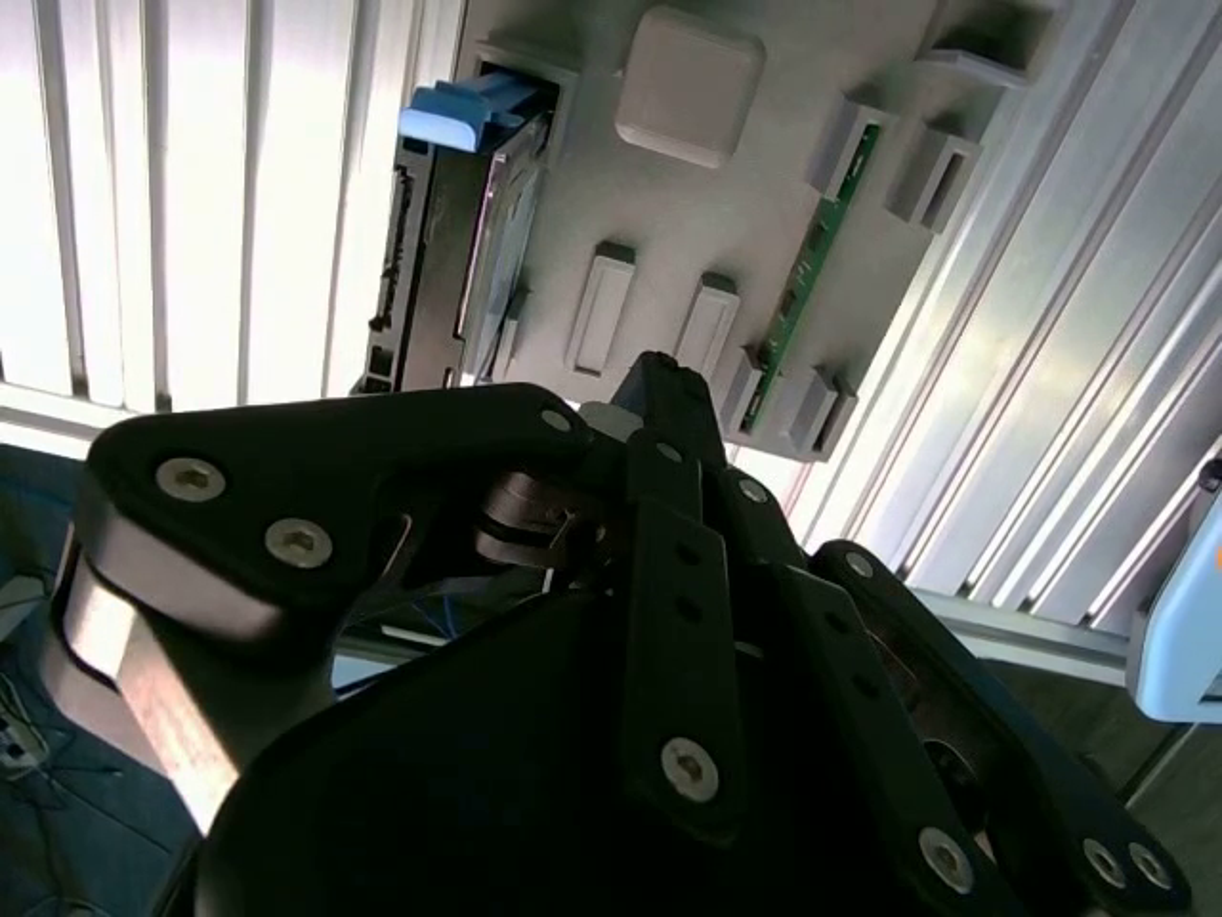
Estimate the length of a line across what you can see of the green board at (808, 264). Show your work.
True size ≈ 12.6 cm
Edge pixels: (742, 417), (869, 124)
Size in the image = √((869 − 742)² + (417 − 124)²) = 319 px
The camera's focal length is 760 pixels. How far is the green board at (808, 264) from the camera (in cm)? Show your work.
Depth = focal length × true size / size in the image = 760 × 12.6 / 319 = 30.0 cm
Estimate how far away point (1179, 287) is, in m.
0.335
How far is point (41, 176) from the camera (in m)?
0.317
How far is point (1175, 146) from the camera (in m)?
0.307
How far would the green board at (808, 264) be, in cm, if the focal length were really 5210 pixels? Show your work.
Depth = focal length × true size / size in the image = 5210 × 12.6 / 319 = 205.8 cm
